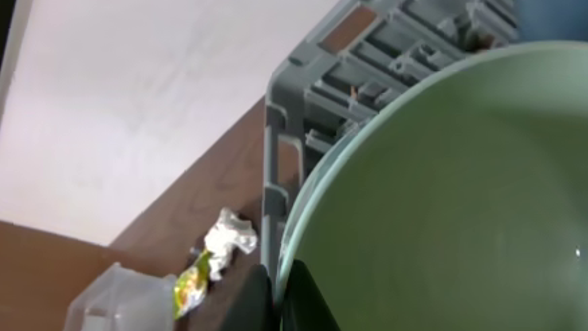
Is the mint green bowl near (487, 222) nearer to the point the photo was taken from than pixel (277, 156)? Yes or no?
Yes
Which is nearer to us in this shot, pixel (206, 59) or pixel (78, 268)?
pixel (206, 59)
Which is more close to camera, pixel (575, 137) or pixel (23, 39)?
pixel (575, 137)
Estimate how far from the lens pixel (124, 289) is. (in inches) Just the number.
26.5
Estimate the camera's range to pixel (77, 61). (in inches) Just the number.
25.2
